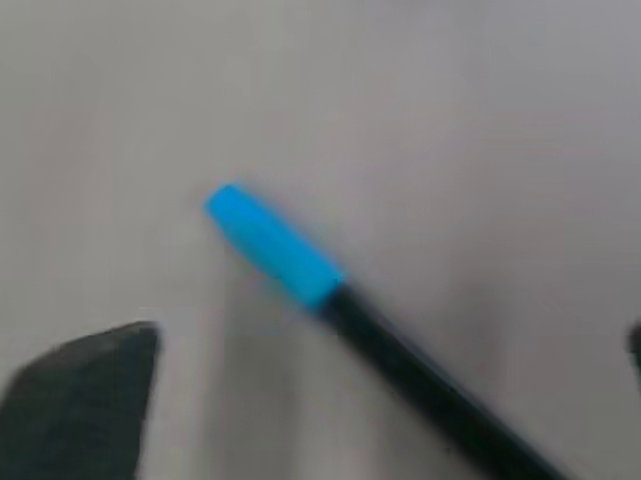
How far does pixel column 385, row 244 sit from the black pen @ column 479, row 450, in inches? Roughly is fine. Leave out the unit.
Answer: 2
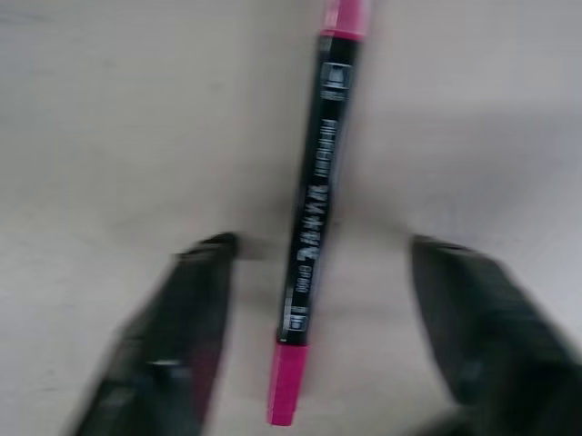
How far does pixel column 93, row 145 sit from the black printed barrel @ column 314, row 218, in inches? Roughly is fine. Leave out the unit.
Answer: 2
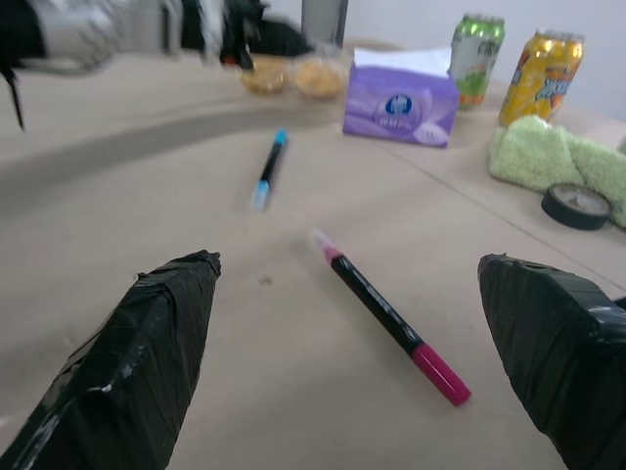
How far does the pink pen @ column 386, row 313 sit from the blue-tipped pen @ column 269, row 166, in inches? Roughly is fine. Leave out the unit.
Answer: 7
